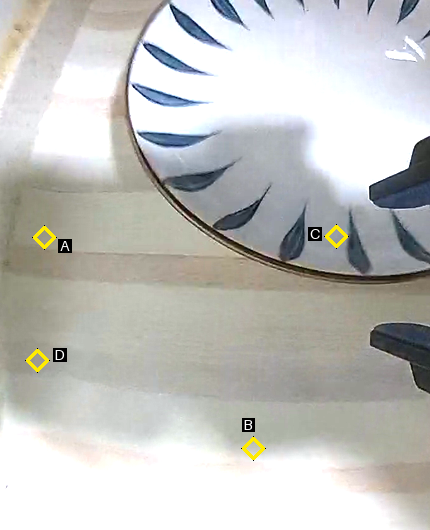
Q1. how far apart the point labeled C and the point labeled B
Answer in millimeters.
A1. 87

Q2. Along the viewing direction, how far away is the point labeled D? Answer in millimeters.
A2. 154

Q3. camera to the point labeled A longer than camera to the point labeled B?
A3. Yes.

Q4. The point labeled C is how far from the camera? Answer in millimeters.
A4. 141

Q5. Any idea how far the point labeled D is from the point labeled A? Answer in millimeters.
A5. 53

